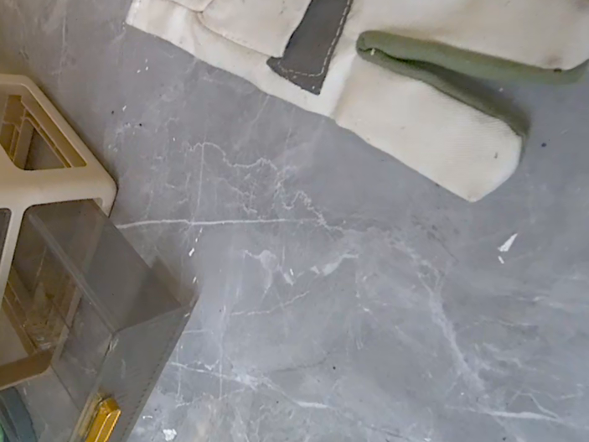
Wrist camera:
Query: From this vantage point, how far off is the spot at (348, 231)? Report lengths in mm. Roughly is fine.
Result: 303 mm
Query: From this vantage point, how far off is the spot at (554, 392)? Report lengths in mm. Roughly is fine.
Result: 260 mm
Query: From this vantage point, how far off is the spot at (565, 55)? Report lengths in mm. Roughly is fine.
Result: 229 mm
